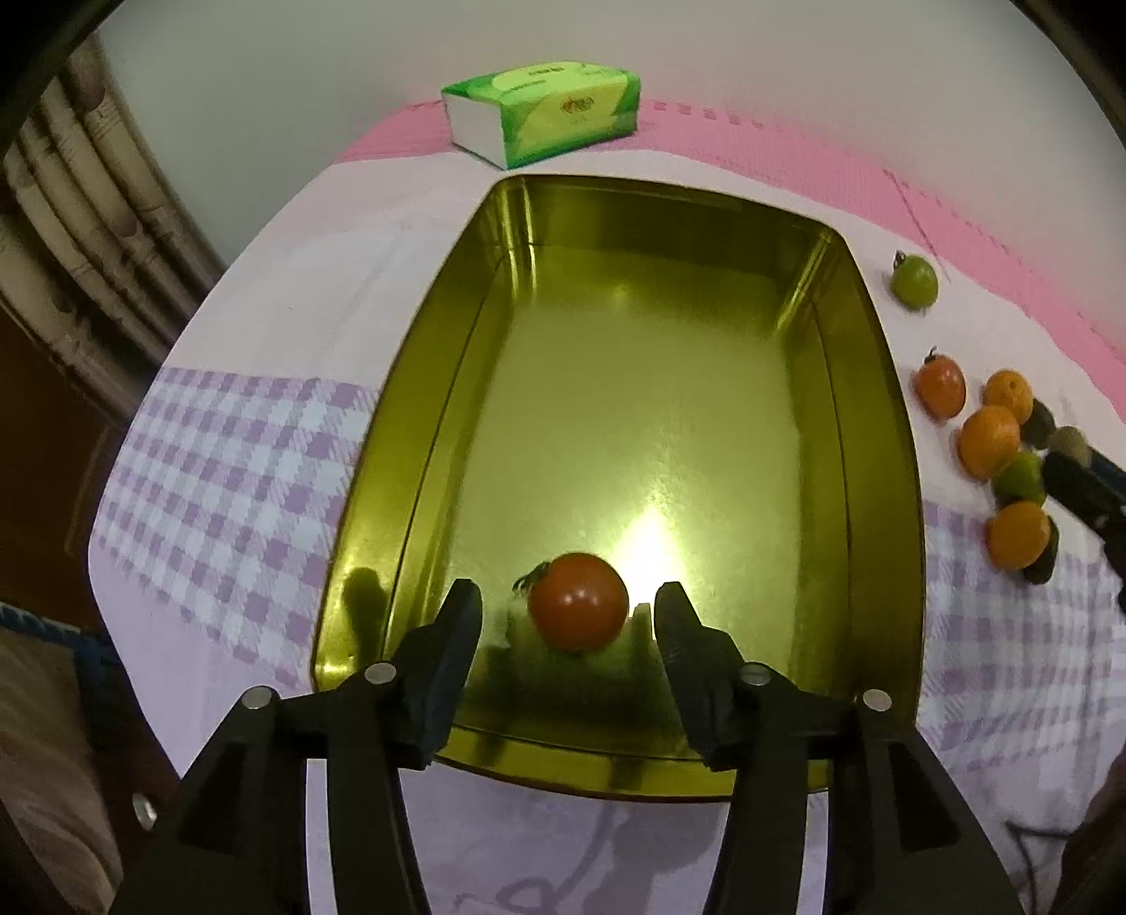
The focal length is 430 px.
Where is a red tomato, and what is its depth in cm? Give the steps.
Pixel: (577, 610)
Edge pixels: (534, 625), (623, 581)
Apparent size = sqrt((623 - 534)^2 + (625 - 581)^2) = 99 px
True size: about 3.0 cm
Depth = focal length * true size / apparent size = 430 * 3.0 / 99 = 13.0 cm
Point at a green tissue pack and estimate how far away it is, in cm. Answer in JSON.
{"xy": [545, 105], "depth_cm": 21.7}
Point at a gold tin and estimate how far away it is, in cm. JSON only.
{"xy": [872, 395], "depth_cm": 13.6}
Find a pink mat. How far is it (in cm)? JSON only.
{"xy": [808, 150], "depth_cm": 27.7}
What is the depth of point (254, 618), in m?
0.143
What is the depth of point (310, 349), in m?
0.194
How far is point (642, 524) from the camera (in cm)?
15.4
